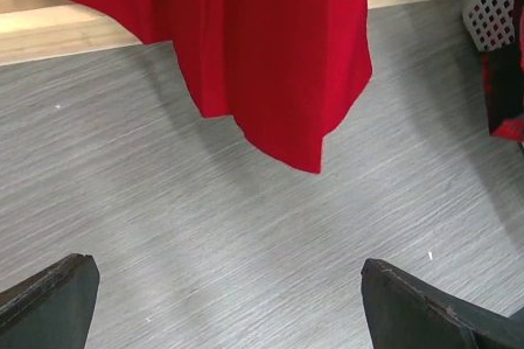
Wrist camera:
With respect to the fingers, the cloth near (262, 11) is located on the right.
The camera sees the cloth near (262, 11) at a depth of 249 mm.
